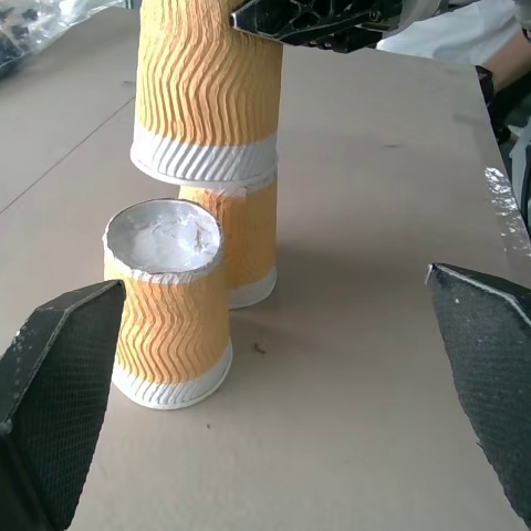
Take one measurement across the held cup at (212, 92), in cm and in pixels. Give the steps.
Real size ≈ 6.4 cm
Edges: (138, 88), (279, 96)
Size in the image = √((279 − 138)² + (96 − 88)²) = 141 px
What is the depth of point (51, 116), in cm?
42.8
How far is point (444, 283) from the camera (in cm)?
9.7
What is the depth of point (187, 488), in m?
0.19
